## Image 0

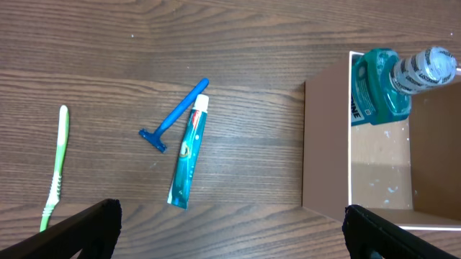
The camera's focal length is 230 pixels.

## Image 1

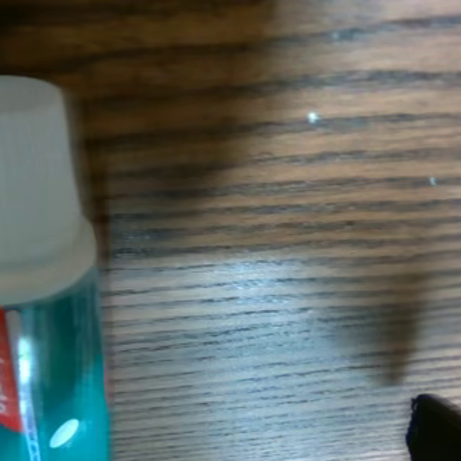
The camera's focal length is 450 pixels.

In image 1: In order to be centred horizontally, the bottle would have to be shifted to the right.
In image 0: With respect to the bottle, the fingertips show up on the left side of the frame.
